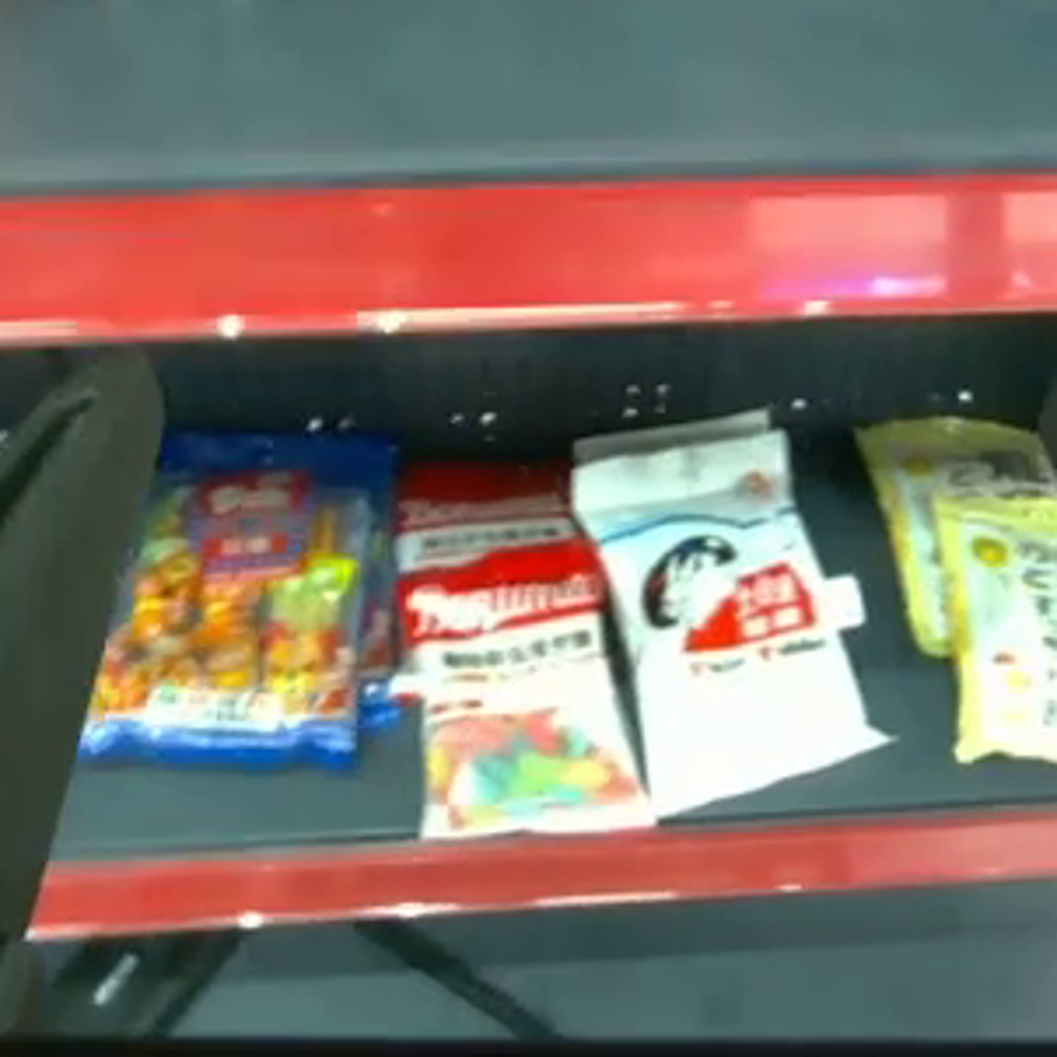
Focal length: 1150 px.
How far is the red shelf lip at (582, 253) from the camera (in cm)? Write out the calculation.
True span ≈ 4.0 cm
Edges: (580, 183), (585, 323)
Span in pixels = √((585 − 580)² + (323 − 183)²) = 140 px
Distance = focal length × true span ÷ span in pixels = 1150 × 4.0 ÷ 140 = 32.9 cm
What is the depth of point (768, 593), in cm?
67.9
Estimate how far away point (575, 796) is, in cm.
62.5
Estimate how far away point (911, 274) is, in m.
0.334
